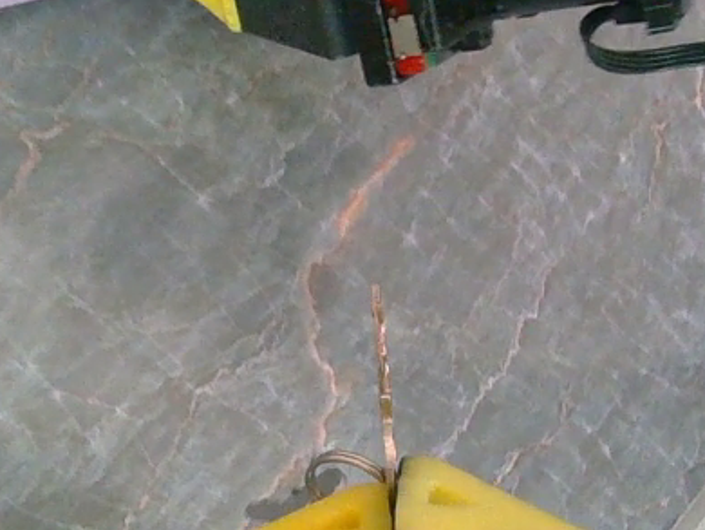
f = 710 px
### Quick one: depth of the spot at pixel (458,24)?
a: 0.165 m
b: 0.541 m
c: 0.364 m
d: 0.245 m
a

### Given the spot at pixel (651,386) and the spot at pixel (118,330), return the one farther from the camera.
a: the spot at pixel (118,330)
b: the spot at pixel (651,386)
b

### Seen from the camera, which is farther off, the spot at pixel (373,56) or the spot at pixel (452,400)?
a: the spot at pixel (373,56)
b: the spot at pixel (452,400)
b

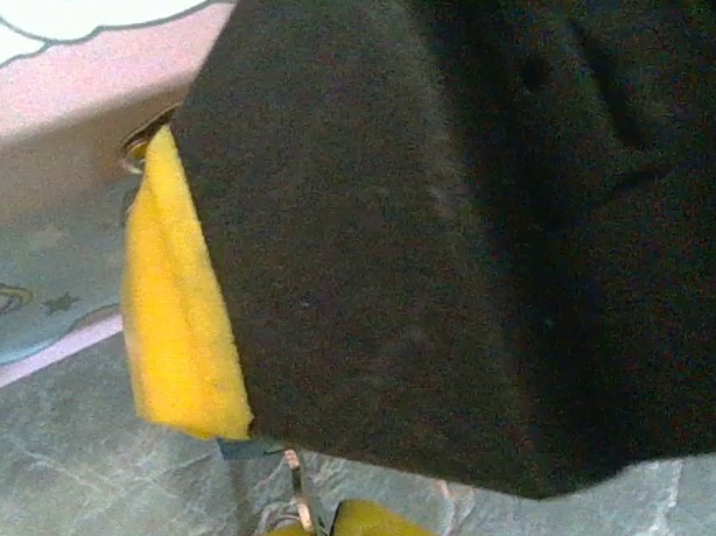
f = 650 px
### Quick one: depth of the spot at pixel (145,499)?
a: 0.247 m
b: 0.089 m
c: 0.176 m
d: 0.125 m
d

### Given the spot at pixel (37,106) and the spot at pixel (15,309), return the one farther from the camera.
a: the spot at pixel (37,106)
b: the spot at pixel (15,309)
b

### Seen from the camera, which is farther off, the spot at pixel (397,474) or the spot at pixel (188,281)?
a: the spot at pixel (397,474)
b: the spot at pixel (188,281)
a

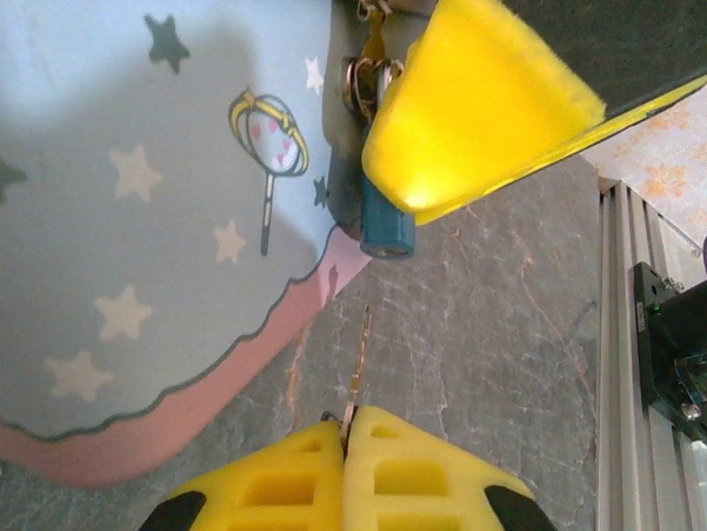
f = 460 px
### Quick one: depth of the padlock located at (385,221)?
a: 0.089 m
b: 0.048 m
c: 0.309 m
d: 0.166 m
a

### Seen from the camera, which is farther off, the spot at pixel (421,62) or the tin located at (121,216)?
a: the spot at pixel (421,62)
b: the tin located at (121,216)
a

